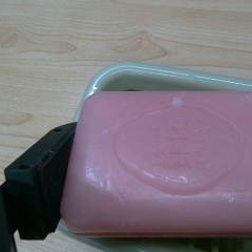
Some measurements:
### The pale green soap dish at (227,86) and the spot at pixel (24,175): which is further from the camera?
pale green soap dish at (227,86)

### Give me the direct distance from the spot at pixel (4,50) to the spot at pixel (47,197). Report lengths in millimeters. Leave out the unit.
158

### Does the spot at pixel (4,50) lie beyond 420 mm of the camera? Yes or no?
No

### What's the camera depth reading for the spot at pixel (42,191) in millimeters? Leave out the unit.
70

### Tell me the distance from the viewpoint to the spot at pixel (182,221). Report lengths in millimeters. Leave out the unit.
66

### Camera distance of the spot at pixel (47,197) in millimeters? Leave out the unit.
72

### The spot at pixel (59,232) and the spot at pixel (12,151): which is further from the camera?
spot at pixel (12,151)

